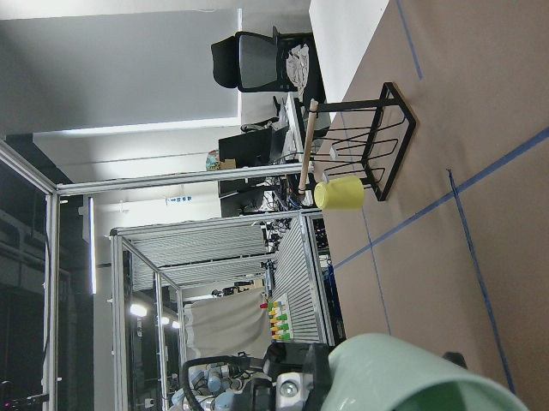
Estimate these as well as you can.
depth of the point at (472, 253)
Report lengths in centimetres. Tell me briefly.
Estimated at 59 cm.
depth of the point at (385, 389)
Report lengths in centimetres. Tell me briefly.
Estimated at 17 cm.
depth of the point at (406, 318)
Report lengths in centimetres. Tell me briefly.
Estimated at 84 cm.
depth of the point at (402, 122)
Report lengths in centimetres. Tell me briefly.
Estimated at 75 cm.
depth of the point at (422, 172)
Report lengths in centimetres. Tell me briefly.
Estimated at 71 cm.
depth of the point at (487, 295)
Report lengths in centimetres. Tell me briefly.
Estimated at 56 cm.
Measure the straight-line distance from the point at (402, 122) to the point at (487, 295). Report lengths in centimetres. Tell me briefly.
About 34 cm, straight-line.
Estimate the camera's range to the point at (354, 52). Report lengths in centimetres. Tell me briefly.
Its depth is about 122 cm.
